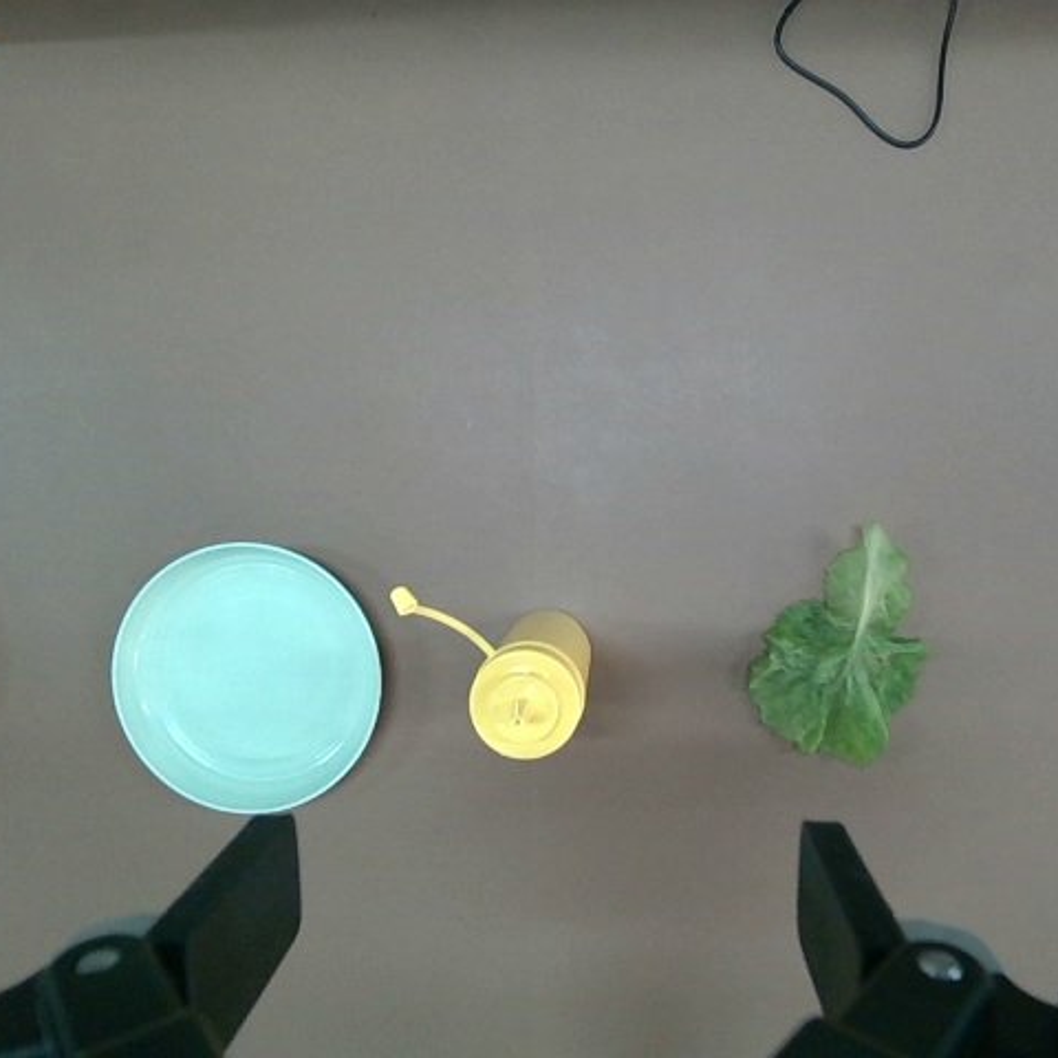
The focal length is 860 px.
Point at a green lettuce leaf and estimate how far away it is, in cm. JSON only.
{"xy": [836, 671], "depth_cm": 60.7}
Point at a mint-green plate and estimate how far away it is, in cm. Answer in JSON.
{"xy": [247, 673], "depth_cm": 63.1}
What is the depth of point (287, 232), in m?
0.623
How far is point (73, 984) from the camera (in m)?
0.101
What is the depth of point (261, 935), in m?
0.135
